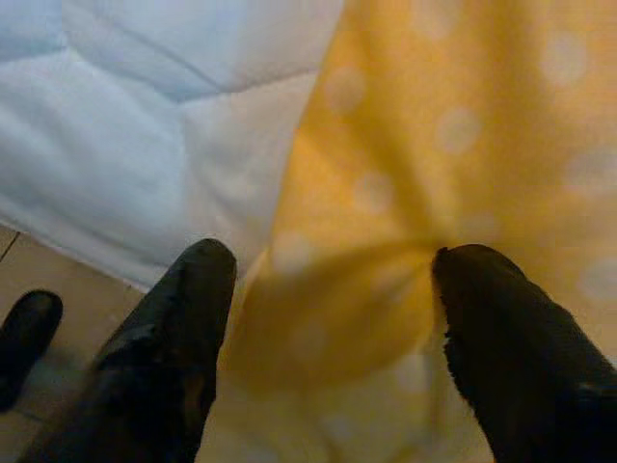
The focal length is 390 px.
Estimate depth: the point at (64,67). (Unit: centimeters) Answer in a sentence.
The point at (64,67) appears at a camera distance of 11 centimeters.
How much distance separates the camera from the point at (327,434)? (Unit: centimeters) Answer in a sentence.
From the viewpoint of this photo, the point at (327,434) is 11 centimeters away.
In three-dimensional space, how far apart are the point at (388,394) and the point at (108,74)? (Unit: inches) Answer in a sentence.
The vector from the point at (388,394) to the point at (108,74) has a length of 5 inches.
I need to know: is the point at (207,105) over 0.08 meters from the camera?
Yep
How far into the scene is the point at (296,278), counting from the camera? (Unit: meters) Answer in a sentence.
Seen from the camera, the point at (296,278) lies at a depth of 0.10 meters.
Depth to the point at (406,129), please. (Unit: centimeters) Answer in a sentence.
From the viewpoint of this photo, the point at (406,129) is 9 centimeters away.
